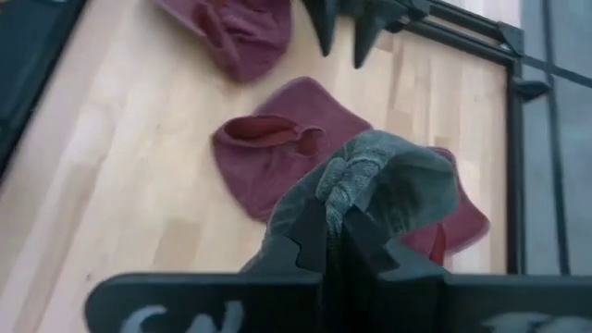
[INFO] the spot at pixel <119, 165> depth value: 392 mm
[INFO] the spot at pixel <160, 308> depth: 37 mm
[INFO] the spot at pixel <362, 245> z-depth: 69 mm
